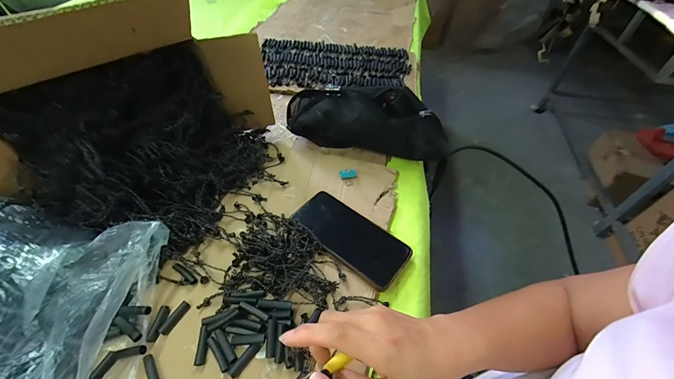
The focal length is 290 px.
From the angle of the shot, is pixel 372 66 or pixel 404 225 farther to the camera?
pixel 372 66

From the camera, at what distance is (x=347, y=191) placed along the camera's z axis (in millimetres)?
467

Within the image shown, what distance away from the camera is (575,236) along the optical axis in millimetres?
1593

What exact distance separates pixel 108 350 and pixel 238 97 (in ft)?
1.243

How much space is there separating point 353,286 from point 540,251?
1265 millimetres

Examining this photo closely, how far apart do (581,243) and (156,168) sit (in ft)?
6.531

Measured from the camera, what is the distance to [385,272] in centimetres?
36.9

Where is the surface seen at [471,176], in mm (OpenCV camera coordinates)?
(700, -69, 1527)

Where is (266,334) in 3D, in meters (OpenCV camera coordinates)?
(-0.074, 0.153, 0.308)

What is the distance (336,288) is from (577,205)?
180.3cm

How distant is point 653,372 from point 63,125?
1.918 feet

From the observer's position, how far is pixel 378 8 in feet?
3.426

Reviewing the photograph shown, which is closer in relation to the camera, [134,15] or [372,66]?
[134,15]

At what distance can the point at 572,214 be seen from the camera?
1600 mm

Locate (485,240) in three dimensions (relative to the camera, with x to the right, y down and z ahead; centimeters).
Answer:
(68.2, 23.2, 134.6)

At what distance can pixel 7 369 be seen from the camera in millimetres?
259

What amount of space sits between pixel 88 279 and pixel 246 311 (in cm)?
16.2

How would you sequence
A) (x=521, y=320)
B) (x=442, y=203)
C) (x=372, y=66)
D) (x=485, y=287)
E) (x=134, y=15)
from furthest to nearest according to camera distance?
(x=442, y=203) → (x=485, y=287) → (x=372, y=66) → (x=134, y=15) → (x=521, y=320)

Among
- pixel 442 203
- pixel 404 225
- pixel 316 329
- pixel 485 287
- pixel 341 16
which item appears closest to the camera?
pixel 316 329

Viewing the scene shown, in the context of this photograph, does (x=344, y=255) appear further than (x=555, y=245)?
No

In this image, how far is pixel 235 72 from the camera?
0.462 m

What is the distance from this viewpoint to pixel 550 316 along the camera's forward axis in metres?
0.275

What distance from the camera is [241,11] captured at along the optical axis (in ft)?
3.290
